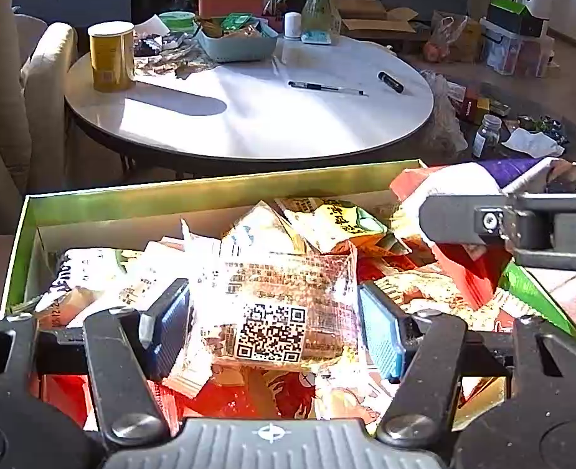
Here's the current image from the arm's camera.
(1) How far off is the point at (116,238) from whoever took this picture, in cm?
Solution: 29.0 cm
(2) What's the depth of the green box at (172,194) in this frame, in cm?
Solution: 28.6 cm
(3) what is distance between the yellow cylindrical can at (111,55) and the round white table at (259,113)
[cm]
Solution: 29.7 cm
(4) How far is the point at (416,30) from the green box at (172,194), in cm?
Solution: 246.8 cm
(5) Out of the point at (457,45) and the round white table at (259,113), which is closer in?
Solution: the round white table at (259,113)
